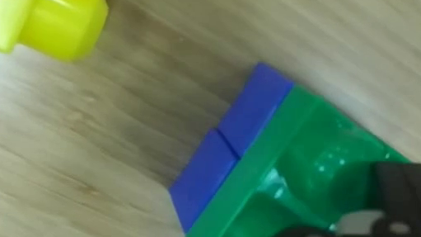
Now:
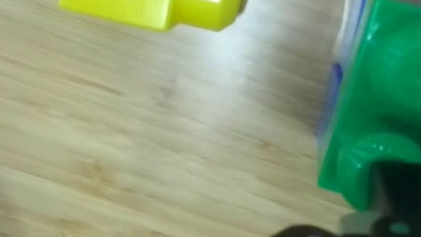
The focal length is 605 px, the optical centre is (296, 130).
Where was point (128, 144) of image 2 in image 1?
out of view
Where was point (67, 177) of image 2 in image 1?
out of view
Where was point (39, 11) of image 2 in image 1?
out of view
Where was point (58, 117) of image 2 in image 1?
out of view
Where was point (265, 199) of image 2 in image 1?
out of view
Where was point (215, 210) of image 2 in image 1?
out of view
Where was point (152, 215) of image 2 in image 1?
out of view
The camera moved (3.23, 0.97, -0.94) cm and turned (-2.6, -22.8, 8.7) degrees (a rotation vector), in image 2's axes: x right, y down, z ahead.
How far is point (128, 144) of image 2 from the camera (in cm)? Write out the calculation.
Same point in image 1: out of view, so can't triangulate
Depth by eye ≈ 25.3 cm
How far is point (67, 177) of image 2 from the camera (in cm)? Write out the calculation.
Same point in image 1: out of view, so can't triangulate
Depth by eye ≈ 25.8 cm
